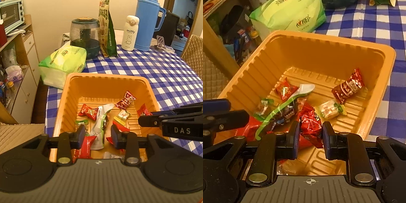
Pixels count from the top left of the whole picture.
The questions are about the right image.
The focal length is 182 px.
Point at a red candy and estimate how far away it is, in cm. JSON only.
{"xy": [348, 85], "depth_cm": 25.0}
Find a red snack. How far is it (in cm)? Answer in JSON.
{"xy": [311, 128], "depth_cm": 13.5}
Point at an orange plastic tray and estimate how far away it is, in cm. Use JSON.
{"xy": [332, 45], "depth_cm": 25.8}
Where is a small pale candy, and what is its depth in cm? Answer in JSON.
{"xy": [330, 109], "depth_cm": 24.5}
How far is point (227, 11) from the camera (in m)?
1.041
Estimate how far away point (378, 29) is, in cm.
33.7
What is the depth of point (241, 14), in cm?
100.1
